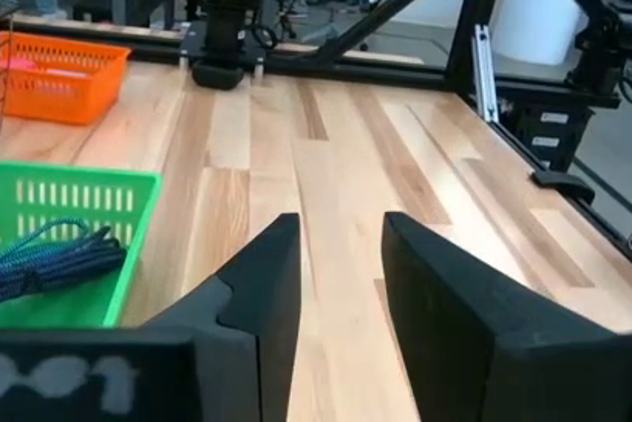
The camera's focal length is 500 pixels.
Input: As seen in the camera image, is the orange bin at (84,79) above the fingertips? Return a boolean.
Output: True
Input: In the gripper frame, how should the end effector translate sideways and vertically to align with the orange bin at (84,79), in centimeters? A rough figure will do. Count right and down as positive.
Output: [-22, 5]
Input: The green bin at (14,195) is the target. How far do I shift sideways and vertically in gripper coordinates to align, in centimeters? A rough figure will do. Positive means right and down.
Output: [-20, 8]
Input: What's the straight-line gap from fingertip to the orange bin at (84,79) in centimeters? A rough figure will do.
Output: 44
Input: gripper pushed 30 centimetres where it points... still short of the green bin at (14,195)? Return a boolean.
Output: False
